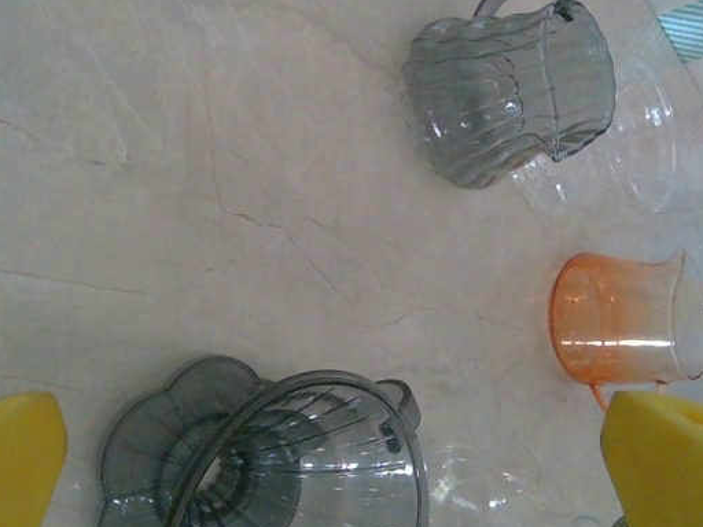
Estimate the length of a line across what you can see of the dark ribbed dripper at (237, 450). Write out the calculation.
True size ≈ 11.8 cm
Opposite edges: (105, 450), (418, 450)
Size in the image = 418 − 105 = 313 px
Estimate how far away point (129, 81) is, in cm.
22.9
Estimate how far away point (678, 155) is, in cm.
62.8
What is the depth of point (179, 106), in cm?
24.2
